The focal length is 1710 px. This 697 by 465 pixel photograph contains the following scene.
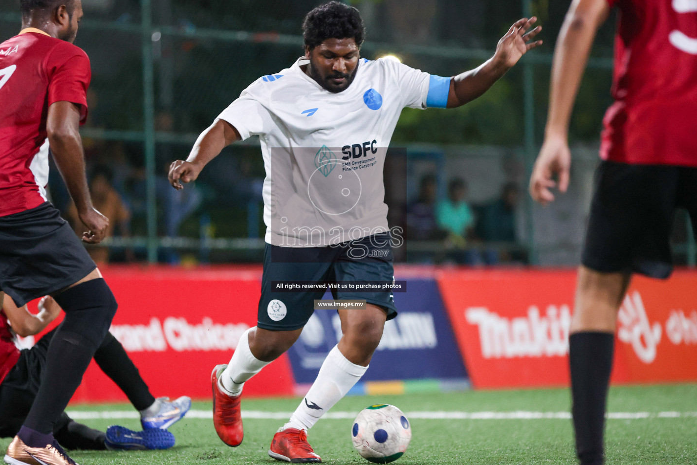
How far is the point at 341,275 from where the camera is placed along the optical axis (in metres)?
8.86

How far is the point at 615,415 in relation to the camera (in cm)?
1226

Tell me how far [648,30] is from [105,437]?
452 centimetres

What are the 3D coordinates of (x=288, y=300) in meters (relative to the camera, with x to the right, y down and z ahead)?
(-0.31, 0.35, 8.86)

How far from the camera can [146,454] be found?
9020 mm

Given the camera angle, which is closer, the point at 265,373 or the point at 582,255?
the point at 582,255

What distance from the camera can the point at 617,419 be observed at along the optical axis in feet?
38.6

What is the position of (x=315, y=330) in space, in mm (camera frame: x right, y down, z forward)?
(-309, 933, 16235)

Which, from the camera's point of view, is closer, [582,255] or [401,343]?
[582,255]

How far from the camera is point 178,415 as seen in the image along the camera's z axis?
9.58 meters

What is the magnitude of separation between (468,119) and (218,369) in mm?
22550

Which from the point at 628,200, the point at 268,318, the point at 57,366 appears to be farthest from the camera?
the point at 268,318

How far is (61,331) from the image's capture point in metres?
7.50

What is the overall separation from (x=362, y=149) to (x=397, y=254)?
13701 mm

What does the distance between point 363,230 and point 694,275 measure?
11.3m

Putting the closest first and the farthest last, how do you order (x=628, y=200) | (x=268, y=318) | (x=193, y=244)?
(x=628, y=200)
(x=268, y=318)
(x=193, y=244)

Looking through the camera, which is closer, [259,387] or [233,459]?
[233,459]

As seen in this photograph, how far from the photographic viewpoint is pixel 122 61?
66.9ft

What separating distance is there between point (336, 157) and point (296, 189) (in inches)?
12.1

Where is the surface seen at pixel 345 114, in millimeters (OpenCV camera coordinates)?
(-14, -622, 8991)

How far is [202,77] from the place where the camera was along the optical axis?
2155cm

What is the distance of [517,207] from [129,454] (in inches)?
711

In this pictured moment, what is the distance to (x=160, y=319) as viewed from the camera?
15.2 m
